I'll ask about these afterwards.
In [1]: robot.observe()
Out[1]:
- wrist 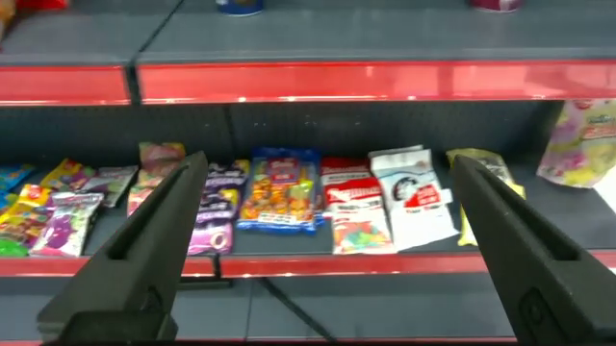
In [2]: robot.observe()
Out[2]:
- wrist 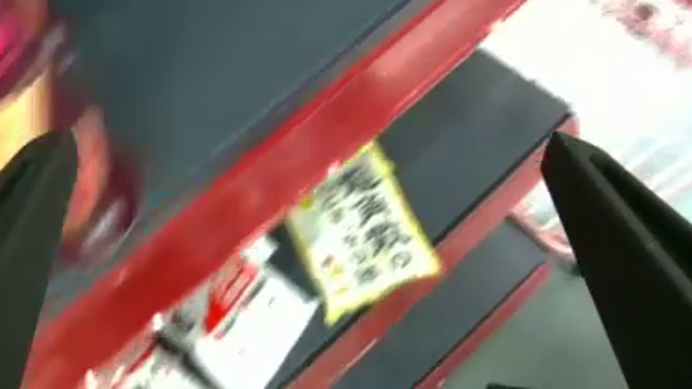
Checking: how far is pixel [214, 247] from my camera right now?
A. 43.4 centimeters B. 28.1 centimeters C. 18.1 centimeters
B
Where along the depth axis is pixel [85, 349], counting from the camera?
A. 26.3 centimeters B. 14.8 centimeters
A
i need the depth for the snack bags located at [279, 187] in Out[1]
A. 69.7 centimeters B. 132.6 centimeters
A
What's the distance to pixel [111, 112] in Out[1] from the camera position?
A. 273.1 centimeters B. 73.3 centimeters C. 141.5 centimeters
B
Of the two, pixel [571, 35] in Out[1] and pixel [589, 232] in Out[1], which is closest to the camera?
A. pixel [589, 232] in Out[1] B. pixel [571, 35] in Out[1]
B
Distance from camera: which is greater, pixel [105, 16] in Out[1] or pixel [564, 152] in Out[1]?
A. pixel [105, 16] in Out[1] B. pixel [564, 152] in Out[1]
B
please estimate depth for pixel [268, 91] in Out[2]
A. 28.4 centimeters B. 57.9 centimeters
A
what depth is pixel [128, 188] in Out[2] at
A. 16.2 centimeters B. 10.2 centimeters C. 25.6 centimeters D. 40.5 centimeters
C
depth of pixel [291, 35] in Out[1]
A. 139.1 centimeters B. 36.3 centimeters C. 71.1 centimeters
B
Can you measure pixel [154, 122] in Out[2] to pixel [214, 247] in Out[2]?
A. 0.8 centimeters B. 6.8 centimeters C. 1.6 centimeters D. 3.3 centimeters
B
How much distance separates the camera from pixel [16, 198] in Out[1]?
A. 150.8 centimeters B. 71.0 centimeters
B
